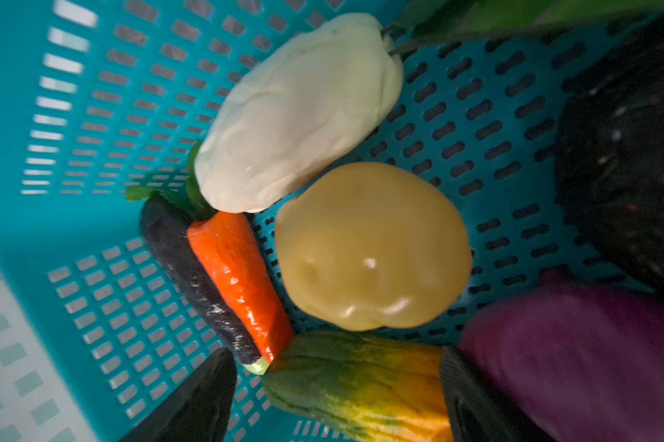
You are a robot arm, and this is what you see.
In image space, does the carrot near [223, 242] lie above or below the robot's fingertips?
Above
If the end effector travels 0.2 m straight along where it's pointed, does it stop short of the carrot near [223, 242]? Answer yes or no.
No
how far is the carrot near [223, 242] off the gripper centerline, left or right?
Left by 72 mm
